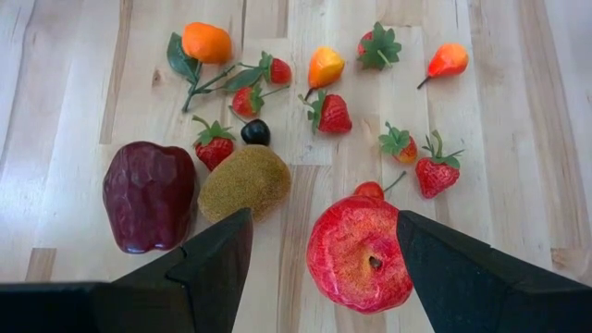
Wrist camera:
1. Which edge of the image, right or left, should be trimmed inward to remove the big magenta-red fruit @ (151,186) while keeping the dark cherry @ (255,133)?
left
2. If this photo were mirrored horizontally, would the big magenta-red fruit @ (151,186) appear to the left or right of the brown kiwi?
right
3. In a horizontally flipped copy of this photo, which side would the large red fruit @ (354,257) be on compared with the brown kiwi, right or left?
left
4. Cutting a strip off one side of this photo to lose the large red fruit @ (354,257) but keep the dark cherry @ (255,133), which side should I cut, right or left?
right
